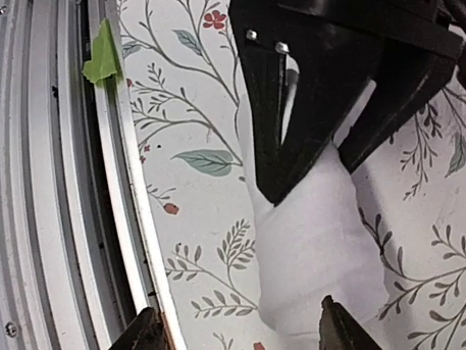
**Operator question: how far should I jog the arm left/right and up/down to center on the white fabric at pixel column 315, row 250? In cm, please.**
2.5 centimeters right, 0.6 centimeters up

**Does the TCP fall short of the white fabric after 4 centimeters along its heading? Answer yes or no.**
no

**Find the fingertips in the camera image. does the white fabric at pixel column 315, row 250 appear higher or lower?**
higher

